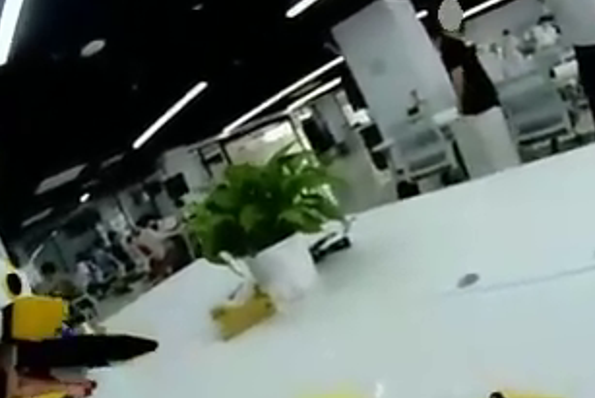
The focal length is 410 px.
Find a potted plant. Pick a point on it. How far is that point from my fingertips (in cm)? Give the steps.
Where the fingertips would meet: at (316, 387), depth ≈ 12.8 cm
Potted plant: at (254, 216), depth ≈ 81.3 cm
Forward = object depth - fingertip depth = 81.3 - 12.8 = 68.5 cm
Right of the fingertips ≈ -6.6 cm
Down from the fingertips ≈ -6.3 cm
Straight-line distance = √(forward² + right² + down²) = √(68.5² + (-6.6)² + (-6.3)²) = 69.1 cm
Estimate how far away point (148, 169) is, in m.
5.472
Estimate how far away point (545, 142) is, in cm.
271.7
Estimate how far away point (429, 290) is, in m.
0.631
